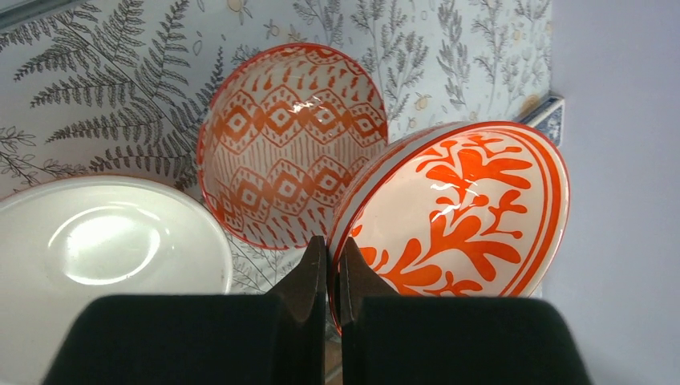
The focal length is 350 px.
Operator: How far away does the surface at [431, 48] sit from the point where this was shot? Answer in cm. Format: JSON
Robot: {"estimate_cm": 28.7}
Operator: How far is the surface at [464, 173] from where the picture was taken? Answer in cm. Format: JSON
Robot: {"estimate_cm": 17.2}
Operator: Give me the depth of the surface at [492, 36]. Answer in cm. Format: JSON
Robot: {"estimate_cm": 32.2}
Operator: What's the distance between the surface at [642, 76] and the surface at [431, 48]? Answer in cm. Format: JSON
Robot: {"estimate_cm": 21.4}
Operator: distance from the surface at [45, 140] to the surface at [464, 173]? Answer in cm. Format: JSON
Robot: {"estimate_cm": 21.3}
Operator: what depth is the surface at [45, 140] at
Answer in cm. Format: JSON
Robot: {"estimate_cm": 17.4}
